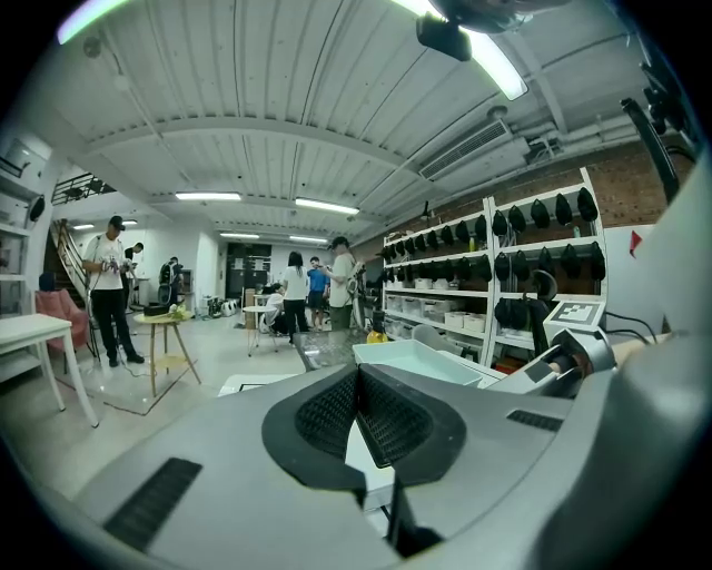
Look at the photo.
depth at pixel (x=436, y=288) - 2.21 metres.
pixel (x=457, y=326) distance from viewpoint - 1.83 metres.
more remote of pixel (x=369, y=223) and pixel (x=453, y=336) - Pixel (x=369, y=223).
farther item, pixel (x=217, y=334) vs pixel (x=408, y=165) - Pixel (x=217, y=334).
